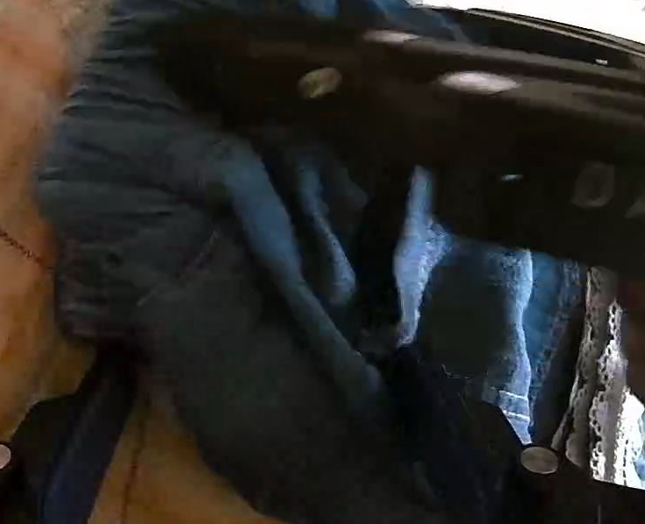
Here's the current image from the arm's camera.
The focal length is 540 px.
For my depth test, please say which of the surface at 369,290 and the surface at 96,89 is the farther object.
The surface at 369,290.
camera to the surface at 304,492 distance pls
Its depth is about 0.105 m.
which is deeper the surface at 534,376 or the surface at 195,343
The farther one is the surface at 534,376.
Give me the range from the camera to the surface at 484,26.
Approximately 0.129 m.
